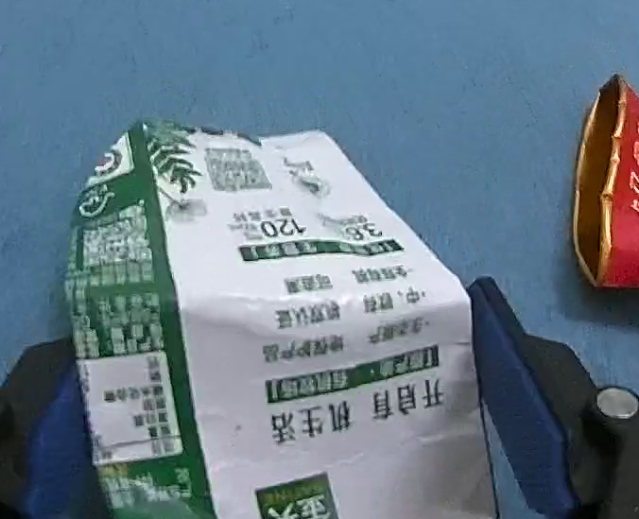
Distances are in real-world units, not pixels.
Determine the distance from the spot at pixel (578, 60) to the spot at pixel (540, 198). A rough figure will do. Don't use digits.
Ninety-three millimetres.

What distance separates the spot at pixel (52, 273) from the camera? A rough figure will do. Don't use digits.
One hundred twenty-six millimetres.

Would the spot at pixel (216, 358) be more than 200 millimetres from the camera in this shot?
Nope.

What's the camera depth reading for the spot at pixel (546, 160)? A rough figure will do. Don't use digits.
One hundred eighty-eight millimetres.

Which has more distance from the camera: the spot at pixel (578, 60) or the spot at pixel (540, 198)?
The spot at pixel (578, 60).

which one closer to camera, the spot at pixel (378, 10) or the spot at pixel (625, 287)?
The spot at pixel (625, 287).

